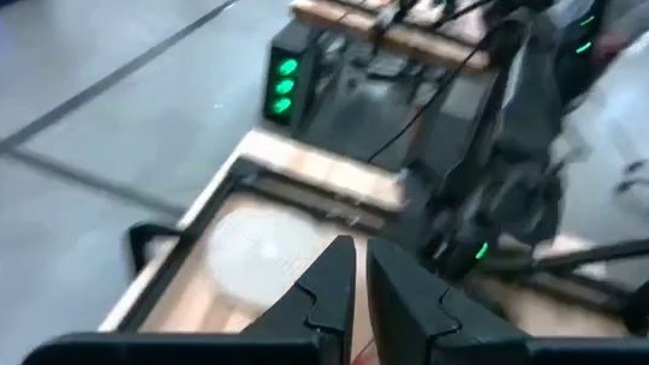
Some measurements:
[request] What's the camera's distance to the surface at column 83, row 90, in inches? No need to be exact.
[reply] approximately 91 inches
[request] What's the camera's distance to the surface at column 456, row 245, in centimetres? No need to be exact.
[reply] approximately 42 centimetres
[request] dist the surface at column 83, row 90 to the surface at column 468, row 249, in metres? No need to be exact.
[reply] approximately 2.53 metres
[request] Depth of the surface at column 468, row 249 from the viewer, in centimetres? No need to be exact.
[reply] approximately 41 centimetres
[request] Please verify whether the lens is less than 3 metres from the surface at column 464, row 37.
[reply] yes
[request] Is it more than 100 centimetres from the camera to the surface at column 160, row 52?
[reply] yes
